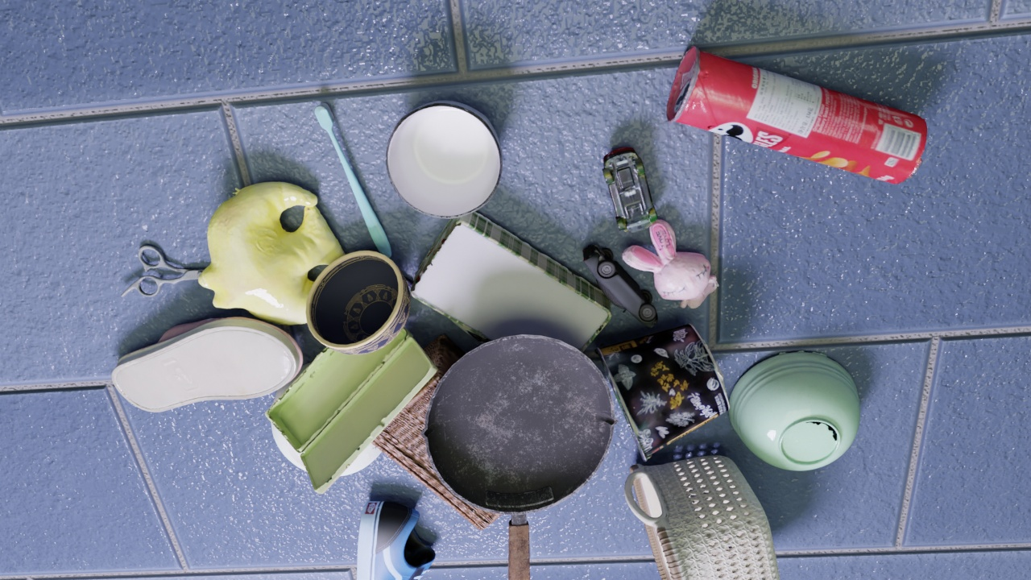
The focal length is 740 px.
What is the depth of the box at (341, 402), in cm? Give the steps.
Endpoints: (407, 332), (291, 462)
Real size ≈ 19.5 cm
Size in pixels = √((407 - 291)² + (462 - 332)²) = 174 px
Depth = focal length × real size / size in pixels = 740 × 19.5 / 174 = 82.9 cm
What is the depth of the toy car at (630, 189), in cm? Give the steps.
Endpoints: (616, 147), (639, 230)
Real size ≈ 8.9 cm
Size in pixels = √((639 - 616)² + (230 - 147)²) = 86 px
Depth = focal length × real size / size in pixels = 740 × 8.9 / 86 = 76.6 cm
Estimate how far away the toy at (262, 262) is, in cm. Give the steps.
Endpoints: (208, 253), (344, 253)
Real size ≈ 14.8 cm
Size in pixels = 344 - 208 = 136 px
Depth = focal length × real size / size in pixels = 740 × 14.8 / 136 = 80.5 cm
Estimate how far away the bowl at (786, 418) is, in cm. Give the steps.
Endpoints: (728, 411), (860, 410)
Real size ≈ 15.3 cm
Size in pixels = √((860 - 728)² + (411 - 410)²) = 132 px
Depth = focal length × real size / size in pixels = 740 × 15.3 / 132 = 85.8 cm
